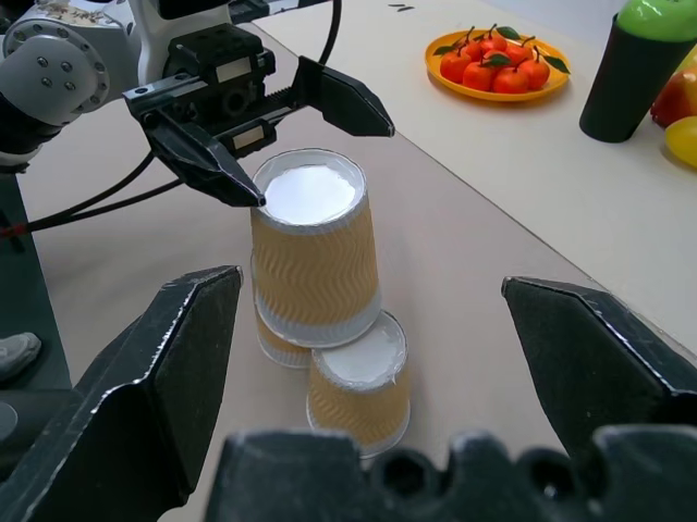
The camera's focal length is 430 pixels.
Q1. What depth would a depth sensor at the camera report for pixel (518,95)?
A1. 523 mm

Q2. Depth to pixel (279,364), please.
A2. 305 mm

Q3. quick q: pixel (188,16) under 500 mm from the cam?
A3. yes

Q4. distance from camera to pixel (346,222)?
A4. 191 mm

Q5. Find the real distance, not the image one, between pixel (188,16) and pixel (301,168).
A5. 94 mm

Q6. What's the straight distance from pixel (279,364) over to pixel (47,197)?
A6. 299 mm

Q7. Is pixel (301,168) or is pixel (35,122) the farther one from the camera?
A7. pixel (35,122)

Q8. Pixel (47,197) — depth?
A8. 417 mm

